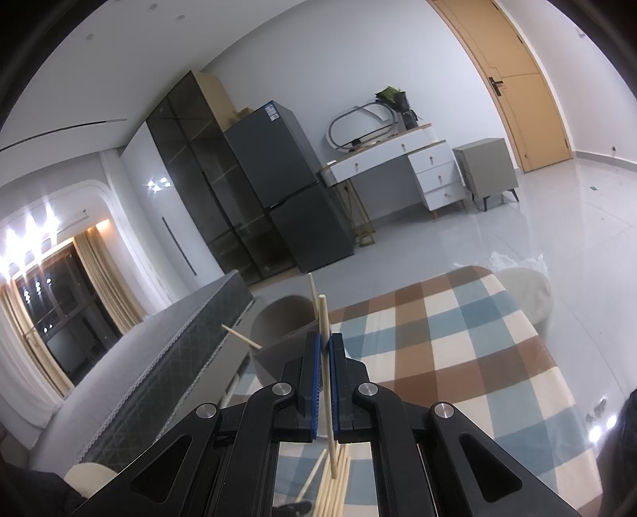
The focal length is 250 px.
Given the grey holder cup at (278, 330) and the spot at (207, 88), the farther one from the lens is the spot at (207, 88).
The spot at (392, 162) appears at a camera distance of 1990 mm.
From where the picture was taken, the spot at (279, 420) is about 70 mm away.
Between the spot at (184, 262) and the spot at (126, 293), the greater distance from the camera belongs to the spot at (126, 293).
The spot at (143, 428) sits 507 mm from the camera.
